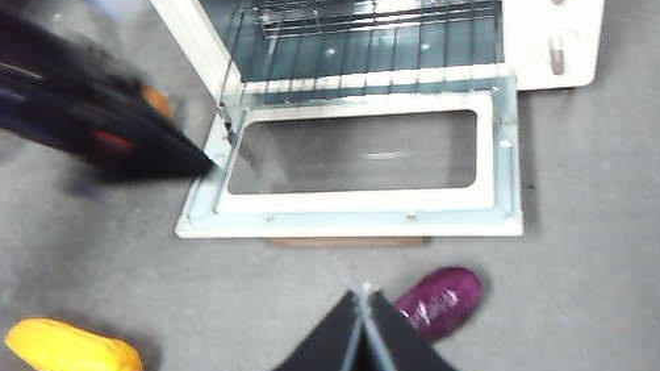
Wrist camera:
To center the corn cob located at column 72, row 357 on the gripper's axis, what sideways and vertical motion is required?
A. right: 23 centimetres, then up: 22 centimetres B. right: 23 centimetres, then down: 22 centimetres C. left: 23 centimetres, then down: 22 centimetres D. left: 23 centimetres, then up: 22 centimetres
C.

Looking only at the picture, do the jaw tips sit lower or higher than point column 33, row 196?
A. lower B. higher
A.

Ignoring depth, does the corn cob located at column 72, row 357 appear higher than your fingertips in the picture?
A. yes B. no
B.

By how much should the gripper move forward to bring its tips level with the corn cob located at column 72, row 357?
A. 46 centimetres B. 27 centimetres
B.

